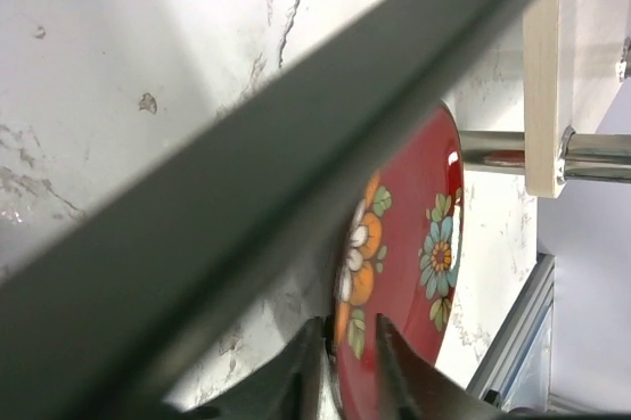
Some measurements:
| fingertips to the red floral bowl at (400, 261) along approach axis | 68 millimetres. |
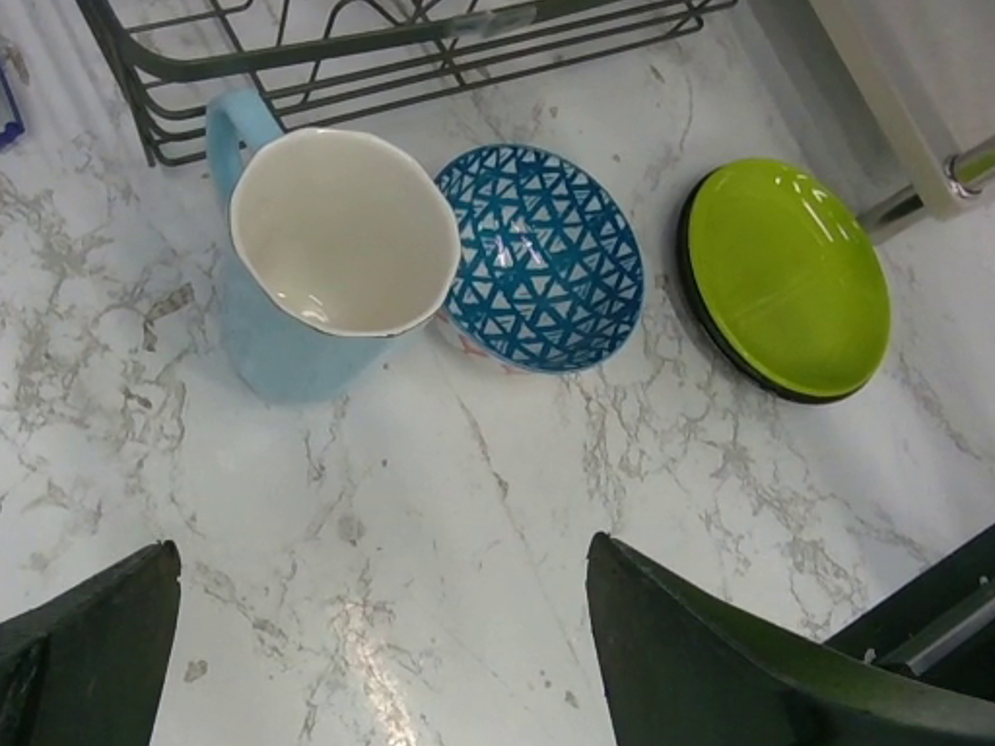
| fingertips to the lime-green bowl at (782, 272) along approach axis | 309 millimetres. |
